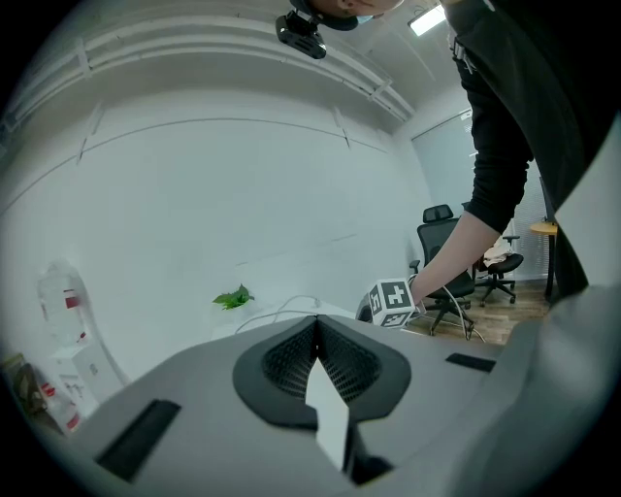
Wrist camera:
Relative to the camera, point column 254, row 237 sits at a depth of 866 mm.
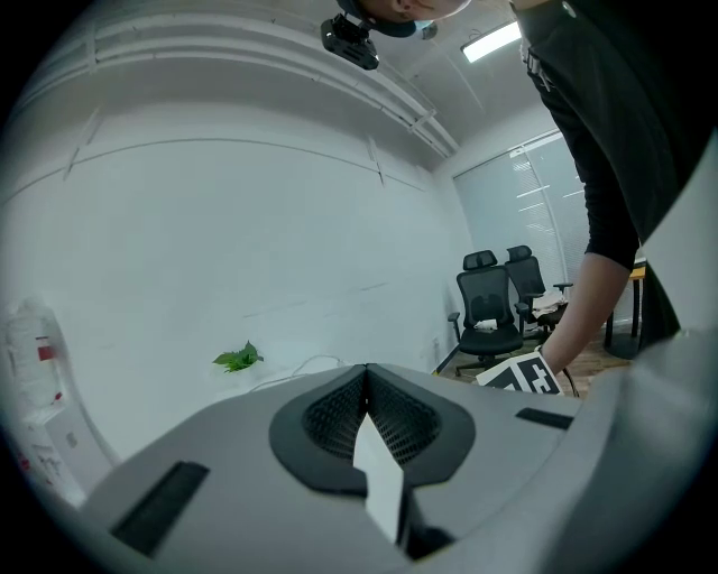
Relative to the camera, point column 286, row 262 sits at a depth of 872 mm.
